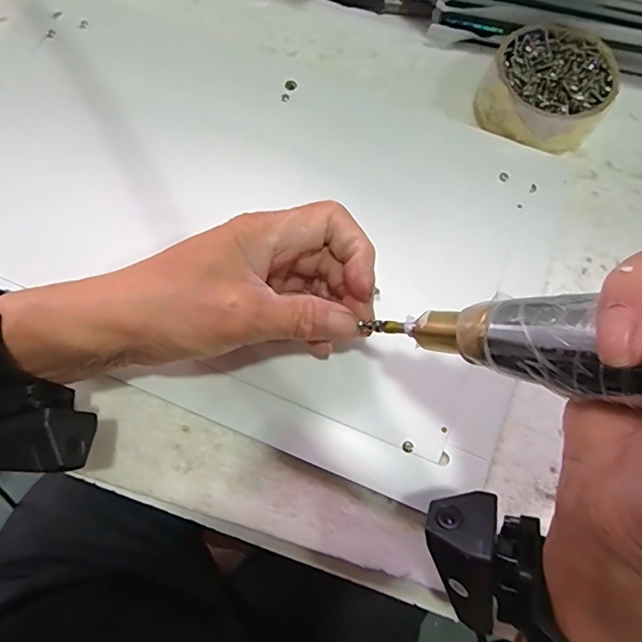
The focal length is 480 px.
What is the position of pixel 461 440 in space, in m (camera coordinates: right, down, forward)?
(0.082, 0.070, 0.285)

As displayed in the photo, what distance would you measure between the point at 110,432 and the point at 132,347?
92 millimetres

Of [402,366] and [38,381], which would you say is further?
[402,366]

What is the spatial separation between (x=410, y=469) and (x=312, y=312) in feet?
0.363

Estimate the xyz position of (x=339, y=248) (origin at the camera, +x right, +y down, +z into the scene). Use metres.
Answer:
(0.010, -0.038, 0.253)

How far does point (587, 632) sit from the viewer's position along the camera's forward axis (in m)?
0.167

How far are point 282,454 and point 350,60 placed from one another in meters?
0.295

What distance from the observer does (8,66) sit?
0.355m

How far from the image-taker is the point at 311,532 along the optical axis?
281 millimetres

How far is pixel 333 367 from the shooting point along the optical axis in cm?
29.4

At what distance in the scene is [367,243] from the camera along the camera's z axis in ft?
0.828

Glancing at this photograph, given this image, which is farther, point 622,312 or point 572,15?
point 572,15

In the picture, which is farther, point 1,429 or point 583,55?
point 583,55

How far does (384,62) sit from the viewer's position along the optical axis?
0.374 m

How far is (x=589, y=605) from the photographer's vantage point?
0.161 m

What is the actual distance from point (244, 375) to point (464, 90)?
0.888 ft

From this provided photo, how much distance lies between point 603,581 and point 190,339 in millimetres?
183

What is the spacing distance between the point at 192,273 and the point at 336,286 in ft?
0.258

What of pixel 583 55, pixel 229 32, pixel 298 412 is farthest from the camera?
pixel 229 32

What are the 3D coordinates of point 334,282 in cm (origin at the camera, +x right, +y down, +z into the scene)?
(0.7, -2.2, 26.7)

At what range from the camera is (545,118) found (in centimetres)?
32.1

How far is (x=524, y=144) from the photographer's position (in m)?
0.341

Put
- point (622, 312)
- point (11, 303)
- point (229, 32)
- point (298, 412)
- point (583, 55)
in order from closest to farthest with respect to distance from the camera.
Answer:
point (622, 312), point (11, 303), point (298, 412), point (583, 55), point (229, 32)
